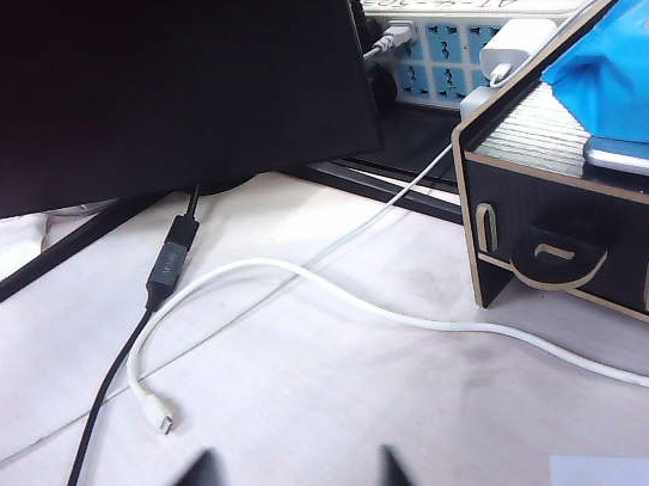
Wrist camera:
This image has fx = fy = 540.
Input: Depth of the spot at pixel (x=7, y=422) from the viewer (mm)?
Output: It's about 362 millimeters away.
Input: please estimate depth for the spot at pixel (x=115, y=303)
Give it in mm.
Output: 430 millimeters, roughly.
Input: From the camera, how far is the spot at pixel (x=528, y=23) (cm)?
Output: About 39.9 centimeters.
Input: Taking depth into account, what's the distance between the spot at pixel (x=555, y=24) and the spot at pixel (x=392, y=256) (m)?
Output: I'd say 0.209 meters.
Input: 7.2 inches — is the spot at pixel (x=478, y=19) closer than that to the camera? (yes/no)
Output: no
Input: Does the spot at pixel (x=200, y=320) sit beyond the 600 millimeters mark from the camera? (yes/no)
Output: no
